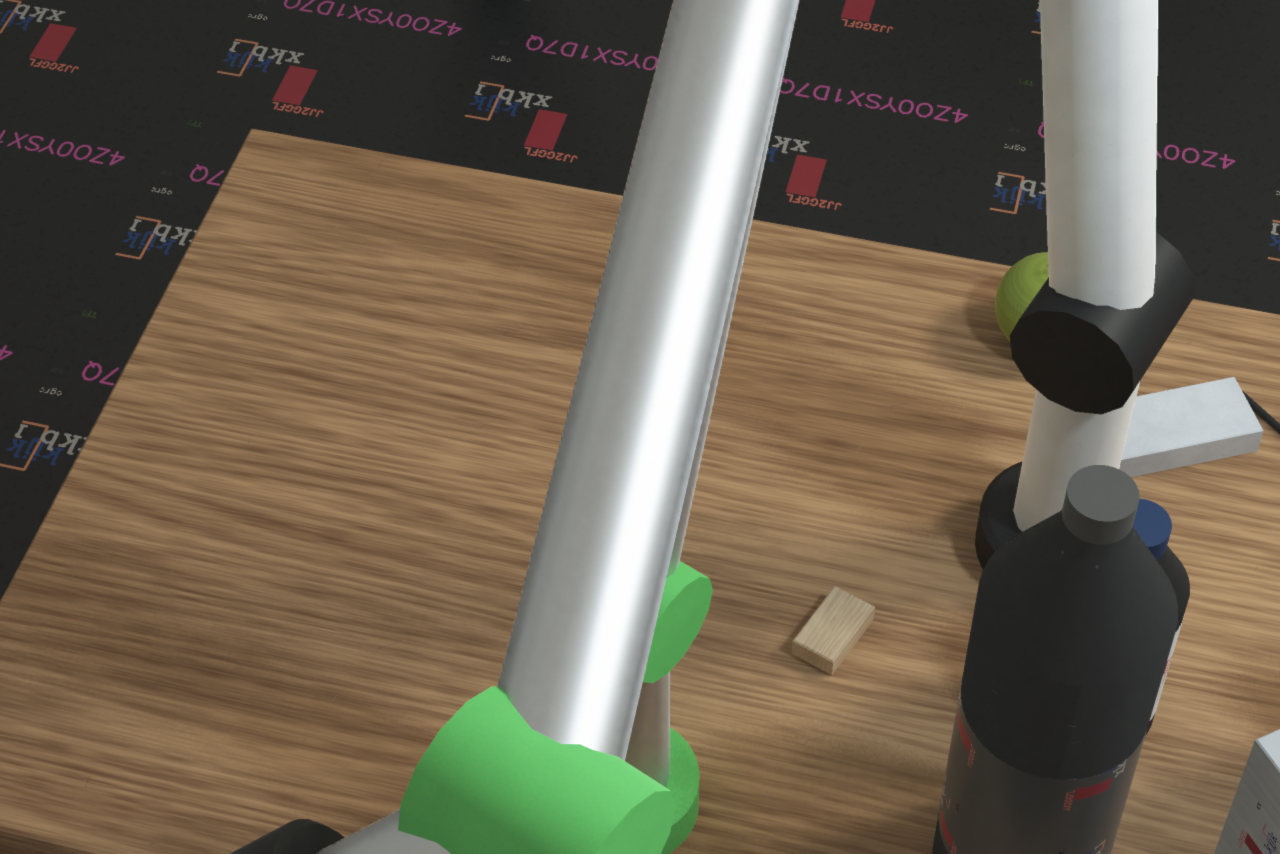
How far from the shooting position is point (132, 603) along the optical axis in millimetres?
1334

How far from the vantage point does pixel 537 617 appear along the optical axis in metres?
0.72

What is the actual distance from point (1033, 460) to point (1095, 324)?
0.455 feet

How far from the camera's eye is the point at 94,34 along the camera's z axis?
2.85 meters

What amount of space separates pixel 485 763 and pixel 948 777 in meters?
0.51

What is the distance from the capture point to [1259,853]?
107.0 centimetres

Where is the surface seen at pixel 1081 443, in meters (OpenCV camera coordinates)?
(0.231, 0.009, 1.237)

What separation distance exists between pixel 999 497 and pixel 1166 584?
11.81 inches

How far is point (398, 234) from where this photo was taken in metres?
1.52

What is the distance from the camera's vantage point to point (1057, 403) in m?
1.21

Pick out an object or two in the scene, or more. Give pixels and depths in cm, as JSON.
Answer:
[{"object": "bottle", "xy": [1058, 680], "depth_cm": 101.9}]

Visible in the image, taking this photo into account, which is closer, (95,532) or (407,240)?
(95,532)

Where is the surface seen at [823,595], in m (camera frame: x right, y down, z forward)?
(0.103, 0.095, 1.334)

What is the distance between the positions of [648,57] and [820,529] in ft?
5.06

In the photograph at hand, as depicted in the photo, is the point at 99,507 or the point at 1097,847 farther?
the point at 99,507

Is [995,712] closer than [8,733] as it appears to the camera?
Yes

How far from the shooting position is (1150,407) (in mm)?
1393

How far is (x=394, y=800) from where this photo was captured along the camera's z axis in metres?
1.25
